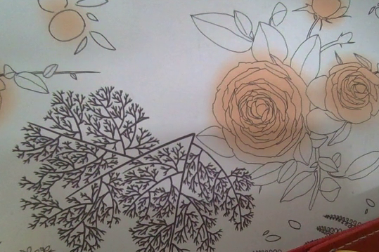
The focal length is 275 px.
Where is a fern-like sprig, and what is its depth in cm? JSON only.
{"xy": [129, 186], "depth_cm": 9.7}
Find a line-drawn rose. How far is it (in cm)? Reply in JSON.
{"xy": [259, 109], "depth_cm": 10.6}
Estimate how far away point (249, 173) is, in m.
0.10
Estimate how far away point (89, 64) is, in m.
0.10
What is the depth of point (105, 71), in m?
0.10
